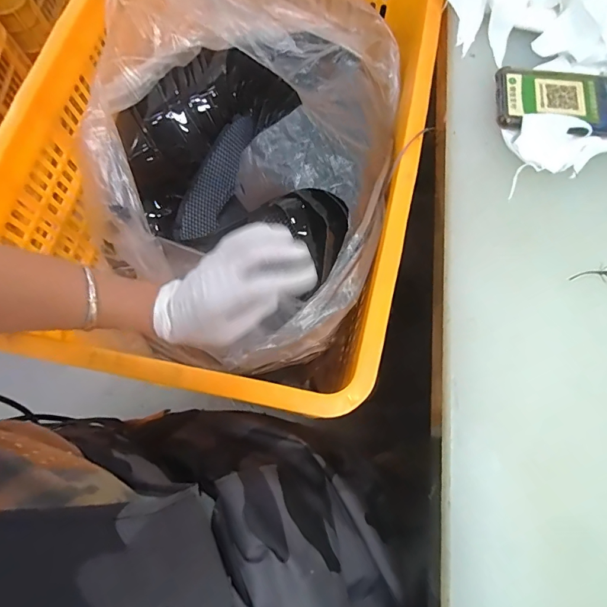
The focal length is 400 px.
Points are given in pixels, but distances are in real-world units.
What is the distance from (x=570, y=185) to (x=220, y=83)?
450mm

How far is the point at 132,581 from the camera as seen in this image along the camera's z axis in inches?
7.33

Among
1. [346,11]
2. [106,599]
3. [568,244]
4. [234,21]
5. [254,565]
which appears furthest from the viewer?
[346,11]

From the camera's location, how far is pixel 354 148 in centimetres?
43.1

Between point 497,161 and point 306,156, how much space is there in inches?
7.54

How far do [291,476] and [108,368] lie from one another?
195mm

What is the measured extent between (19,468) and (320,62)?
0.536m

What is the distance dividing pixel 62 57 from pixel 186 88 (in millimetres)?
136

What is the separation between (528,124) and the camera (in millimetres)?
384

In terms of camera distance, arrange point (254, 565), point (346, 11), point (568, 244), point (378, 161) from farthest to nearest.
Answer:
point (346, 11) → point (378, 161) → point (568, 244) → point (254, 565)

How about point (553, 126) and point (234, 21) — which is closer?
point (553, 126)

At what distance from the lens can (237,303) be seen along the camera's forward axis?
0.359m

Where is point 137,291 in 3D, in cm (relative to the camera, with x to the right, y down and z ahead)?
(-16.0, -1.2, 40.0)

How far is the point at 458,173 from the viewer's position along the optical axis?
0.394 meters

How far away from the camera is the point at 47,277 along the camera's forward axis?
0.343 metres

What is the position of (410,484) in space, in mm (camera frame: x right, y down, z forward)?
(117, 195, 441)

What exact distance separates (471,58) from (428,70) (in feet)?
0.151

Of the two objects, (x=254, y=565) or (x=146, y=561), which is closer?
(x=146, y=561)

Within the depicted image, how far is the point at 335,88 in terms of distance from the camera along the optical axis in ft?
1.654

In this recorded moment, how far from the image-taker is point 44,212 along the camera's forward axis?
0.496m

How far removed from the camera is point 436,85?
0.430 meters

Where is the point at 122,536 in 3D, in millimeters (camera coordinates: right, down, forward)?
(-82, 105, 191)
